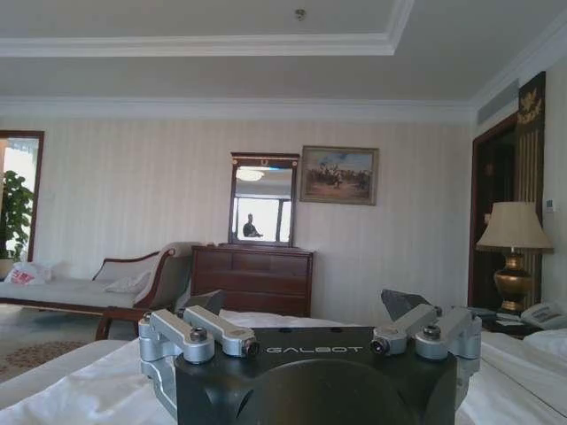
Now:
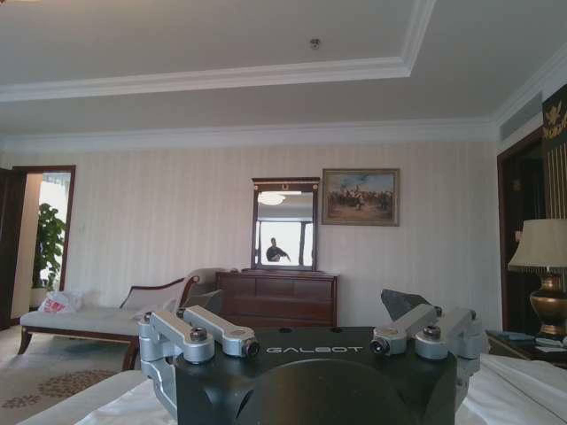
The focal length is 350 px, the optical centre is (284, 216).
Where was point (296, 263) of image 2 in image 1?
[272, 239]
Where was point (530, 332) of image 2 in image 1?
[491, 307]
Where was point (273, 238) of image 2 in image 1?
[250, 214]
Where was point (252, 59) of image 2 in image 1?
[234, 27]
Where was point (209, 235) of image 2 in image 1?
[186, 208]
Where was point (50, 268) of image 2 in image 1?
[16, 239]
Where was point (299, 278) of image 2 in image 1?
[275, 254]
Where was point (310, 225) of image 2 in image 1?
[288, 202]
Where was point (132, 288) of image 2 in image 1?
[105, 260]
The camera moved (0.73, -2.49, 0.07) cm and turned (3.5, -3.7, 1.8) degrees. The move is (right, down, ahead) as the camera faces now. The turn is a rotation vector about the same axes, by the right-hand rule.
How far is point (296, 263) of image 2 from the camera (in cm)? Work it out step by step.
Match in image 1: (272, 239)
Lens distortion: small
With the camera's turn undone = (272, 239) rotated by (-3.5, 3.7, -1.8) degrees = (296, 261)
Shift in y = 261 − 263 = -2 px, too small to triangulate
Depth ≈ 372.4 cm
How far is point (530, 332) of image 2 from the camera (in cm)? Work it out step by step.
Match in image 1: (491, 307)
Lens distortion: small
With the camera's turn undone = (491, 307) rotated by (-3.5, 3.7, -1.8) degrees = (530, 327)
Shift in y = 327 − 332 = -5 px, too small to triangulate
Depth ≈ 311.9 cm
